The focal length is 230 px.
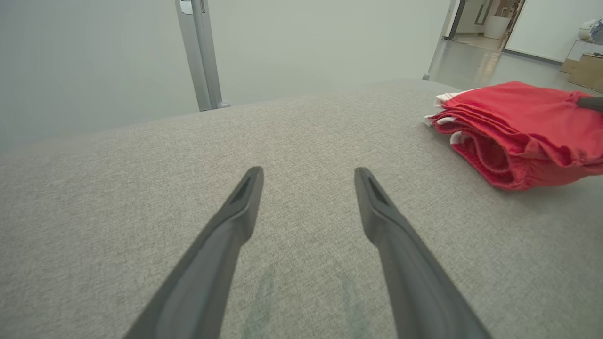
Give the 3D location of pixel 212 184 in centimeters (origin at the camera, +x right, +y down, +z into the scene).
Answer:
(-7.6, 1.9, 19.7)

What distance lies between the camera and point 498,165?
0.22 m

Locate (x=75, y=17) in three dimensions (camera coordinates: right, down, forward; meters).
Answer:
(-0.436, -0.282, 0.414)

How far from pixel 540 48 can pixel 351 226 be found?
4.25 m

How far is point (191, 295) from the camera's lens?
0.05 metres

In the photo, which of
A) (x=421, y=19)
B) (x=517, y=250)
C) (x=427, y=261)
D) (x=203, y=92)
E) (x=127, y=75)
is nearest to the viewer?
(x=427, y=261)

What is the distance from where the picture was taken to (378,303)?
132 millimetres

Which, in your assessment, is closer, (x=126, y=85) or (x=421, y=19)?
(x=126, y=85)

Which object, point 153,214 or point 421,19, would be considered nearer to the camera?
point 153,214

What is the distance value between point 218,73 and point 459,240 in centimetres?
64.4

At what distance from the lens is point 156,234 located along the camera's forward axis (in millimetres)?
156

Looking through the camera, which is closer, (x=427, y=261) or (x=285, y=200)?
(x=427, y=261)

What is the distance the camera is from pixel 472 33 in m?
3.71

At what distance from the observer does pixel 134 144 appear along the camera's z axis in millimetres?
249

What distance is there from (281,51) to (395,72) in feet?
1.80

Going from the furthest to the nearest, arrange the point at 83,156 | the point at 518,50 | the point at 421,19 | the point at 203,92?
the point at 518,50, the point at 421,19, the point at 203,92, the point at 83,156

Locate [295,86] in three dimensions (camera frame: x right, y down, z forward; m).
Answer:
(-0.018, -0.253, 0.767)

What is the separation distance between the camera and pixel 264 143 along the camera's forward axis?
254mm

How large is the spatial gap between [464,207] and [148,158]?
11.74 inches

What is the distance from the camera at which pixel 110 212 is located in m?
0.17

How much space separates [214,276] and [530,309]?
0.20 metres

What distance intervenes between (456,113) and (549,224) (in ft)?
0.44

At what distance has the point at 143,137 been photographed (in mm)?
267
